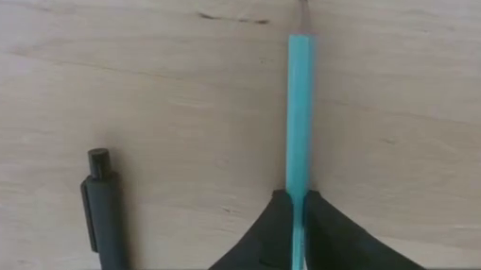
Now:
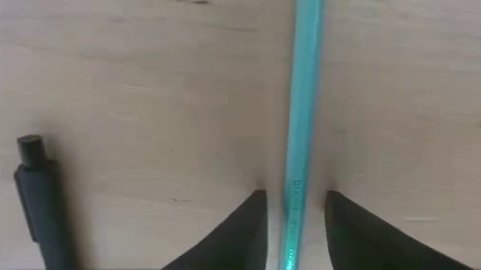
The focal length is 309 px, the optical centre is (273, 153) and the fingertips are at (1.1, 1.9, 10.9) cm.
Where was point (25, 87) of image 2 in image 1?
[96, 104]
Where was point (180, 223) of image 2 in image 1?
[227, 232]
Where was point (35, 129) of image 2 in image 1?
[101, 142]
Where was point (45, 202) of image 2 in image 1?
[108, 211]
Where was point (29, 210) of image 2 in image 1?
[93, 219]
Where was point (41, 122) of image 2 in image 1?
[104, 135]
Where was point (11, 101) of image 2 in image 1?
[83, 117]
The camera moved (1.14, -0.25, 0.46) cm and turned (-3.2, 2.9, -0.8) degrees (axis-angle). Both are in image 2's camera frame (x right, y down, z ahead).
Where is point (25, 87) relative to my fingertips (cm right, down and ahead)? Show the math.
In image 1: (96, 104)
Lens distortion: small
With the camera's turn undone = (96, 104) rotated by (3.2, -2.9, 0.8) degrees = (73, 82)
Disparity in x = 73 - 25 = 48 px
Pixels from centre = 73 - 273 = -200 px
Depth = (focal length * move right - pixels from centre * move ahead) / disparity = (309 * 1.14 - (-200) * 0.46) / 48 = (352.26 - (-92)) / 48 = 444.26 / 48 = 9.3 cm
Right of the camera = (x - centre x) * depth / focal length = (25 - 273) * 9.3 / 309 = -7.5 cm
Down from the camera = (y - centre y) * depth / focal length = (87 - 153) * 9.3 / 309 = -2.0 cm
From the fingertips = (right, down, depth) - fingertips = (-7.5, -2.0, 9.3) - (1.1, 1.9, 10.9) = (-8.6, -3.9, -1.6) cm
Between the fingers? no
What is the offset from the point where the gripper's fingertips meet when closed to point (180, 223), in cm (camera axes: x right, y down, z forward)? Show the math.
In image 1: (227, 232)
Lens distortion: small
With the camera's turn undone = (227, 232) rotated by (3.2, -2.9, 0.8) degrees = (211, 214)
Disparity in x = 211 - 180 = 31 px
Pixels from centre = 211 - 273 = -62 px
Depth = (focal length * move right - pixels from centre * move ahead) / disparity = (309 * 1.14 - (-62) * 0.46) / 31 = (352.26 - (-28.52)) / 31 = 380.78 / 31 = 12.3 cm
Right of the camera = (x - centre x) * depth / focal length = (180 - 273) * 12.3 / 309 = -3.7 cm
Down from the camera = (y - centre y) * depth / focal length = (223 - 153) * 12.3 / 309 = 2.8 cm
From the fingertips = (right, down, depth) - fingertips = (-3.7, 2.8, 12.3) - (1.1, 1.9, 10.9) = (-4.8, 0.9, 1.4) cm
Between the fingers? maybe
